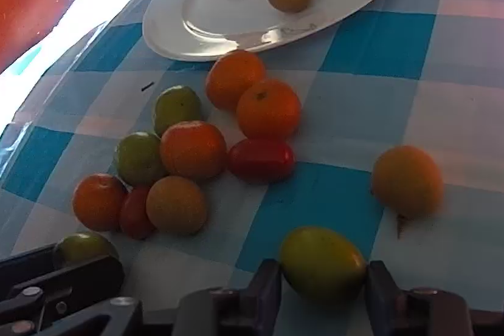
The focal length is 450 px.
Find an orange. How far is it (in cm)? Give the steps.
Position in the image: (267, 110)
Endpoints: (236, 107), (300, 110)
Apparent size = √((300 - 236)² + (110 - 107)²) = 64 px
Actual size ≈ 3.1 cm
Depth = focal length × actual size / apparent size = 450 × 3.1 / 64 = 21.8 cm
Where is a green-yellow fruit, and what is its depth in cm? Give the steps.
Position in the image: (324, 267)
Endpoints: (312, 299), (330, 230)
Apparent size = √((330 - 312)² + (299 - 230)²) = 71 px
Actual size ≈ 2.3 cm
Depth = focal length × actual size / apparent size = 450 × 2.3 / 71 = 14.6 cm
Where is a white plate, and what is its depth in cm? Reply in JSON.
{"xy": [203, 14], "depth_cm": 31.4}
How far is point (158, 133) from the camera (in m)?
0.23
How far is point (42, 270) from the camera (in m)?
0.18
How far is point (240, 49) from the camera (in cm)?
23.4
